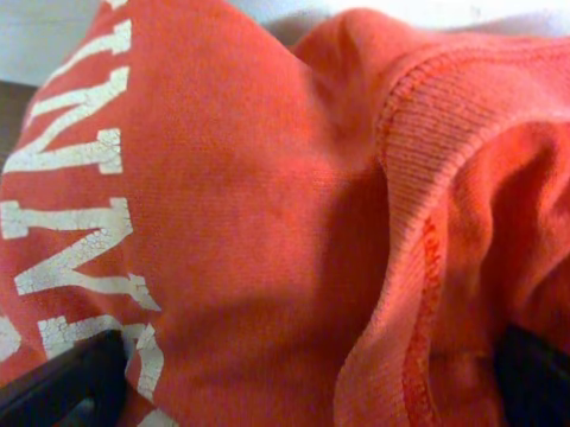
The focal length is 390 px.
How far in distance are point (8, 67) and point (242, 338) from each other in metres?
0.216

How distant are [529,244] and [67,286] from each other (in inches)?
4.27

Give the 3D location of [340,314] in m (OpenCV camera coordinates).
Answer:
(0.012, 0.021, 0.079)

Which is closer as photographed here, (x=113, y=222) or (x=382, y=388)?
(x=382, y=388)

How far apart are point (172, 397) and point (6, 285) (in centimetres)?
5.5

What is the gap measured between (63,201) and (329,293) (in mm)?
71

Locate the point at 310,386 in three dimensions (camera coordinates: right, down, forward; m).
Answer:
(0.005, 0.036, 0.079)

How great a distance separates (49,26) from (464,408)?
21.1cm

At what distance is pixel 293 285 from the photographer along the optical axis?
0.080 m

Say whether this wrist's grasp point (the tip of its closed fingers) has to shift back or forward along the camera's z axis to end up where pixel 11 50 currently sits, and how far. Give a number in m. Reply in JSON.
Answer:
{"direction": "forward", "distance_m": 0.105}

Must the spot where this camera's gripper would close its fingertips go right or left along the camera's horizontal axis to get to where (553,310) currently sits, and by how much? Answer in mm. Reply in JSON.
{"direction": "right", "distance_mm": 53}

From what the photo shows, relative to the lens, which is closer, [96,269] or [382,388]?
[382,388]

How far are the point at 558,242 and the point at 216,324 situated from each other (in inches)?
2.91

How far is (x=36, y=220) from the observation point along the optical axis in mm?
103

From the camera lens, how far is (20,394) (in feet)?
0.222

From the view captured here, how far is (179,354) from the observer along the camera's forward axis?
0.282 ft

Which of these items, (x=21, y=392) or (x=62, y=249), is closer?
(x=21, y=392)

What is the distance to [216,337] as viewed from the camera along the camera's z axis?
0.084 meters

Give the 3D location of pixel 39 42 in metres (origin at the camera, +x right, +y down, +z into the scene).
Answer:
(-0.114, -0.080, 0.188)

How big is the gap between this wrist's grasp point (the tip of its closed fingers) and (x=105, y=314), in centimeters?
5.1

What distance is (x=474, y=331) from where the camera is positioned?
0.081 m

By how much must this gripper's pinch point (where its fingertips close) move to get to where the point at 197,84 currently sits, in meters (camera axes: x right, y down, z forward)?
(-0.028, -0.065, 0.001)

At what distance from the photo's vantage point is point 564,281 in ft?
0.260

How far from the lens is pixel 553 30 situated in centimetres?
10.3

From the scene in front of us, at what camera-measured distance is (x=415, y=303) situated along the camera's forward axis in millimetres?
70
